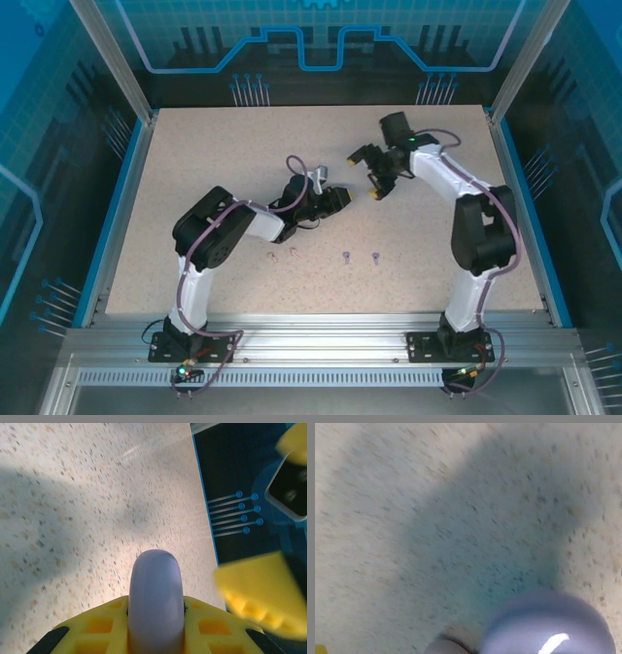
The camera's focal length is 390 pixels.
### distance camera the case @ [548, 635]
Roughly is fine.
Maybe 13 centimetres.

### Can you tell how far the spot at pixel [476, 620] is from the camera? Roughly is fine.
About 28 centimetres.

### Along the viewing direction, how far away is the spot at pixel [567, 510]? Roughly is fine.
It's 18 centimetres away.

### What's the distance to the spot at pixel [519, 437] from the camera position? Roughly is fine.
Estimated at 18 centimetres.

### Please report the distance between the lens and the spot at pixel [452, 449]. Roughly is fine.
Looks like 21 centimetres.

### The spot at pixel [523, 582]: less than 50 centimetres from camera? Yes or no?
Yes.

